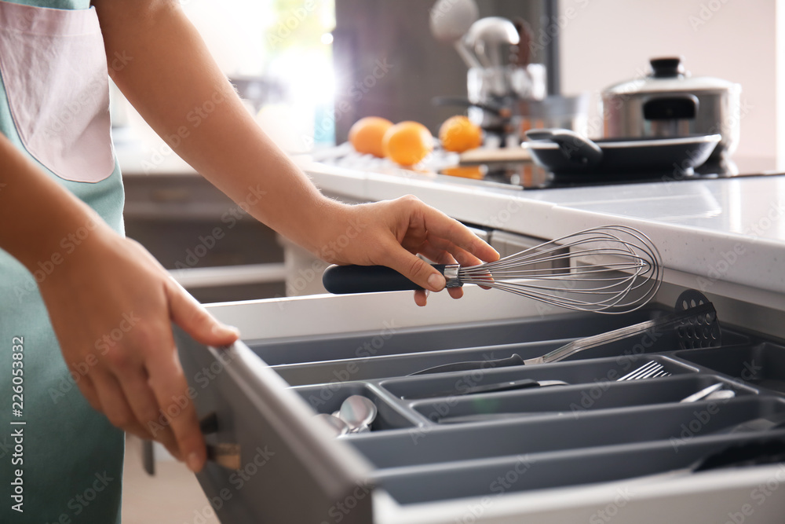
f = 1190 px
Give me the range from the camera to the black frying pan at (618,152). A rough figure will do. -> 146 centimeters
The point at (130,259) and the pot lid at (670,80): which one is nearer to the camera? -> The point at (130,259)
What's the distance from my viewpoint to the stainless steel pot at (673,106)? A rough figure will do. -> 170 centimeters
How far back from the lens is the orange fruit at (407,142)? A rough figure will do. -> 201 centimeters
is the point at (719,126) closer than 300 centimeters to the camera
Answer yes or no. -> Yes
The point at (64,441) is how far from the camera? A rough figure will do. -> 113 centimeters
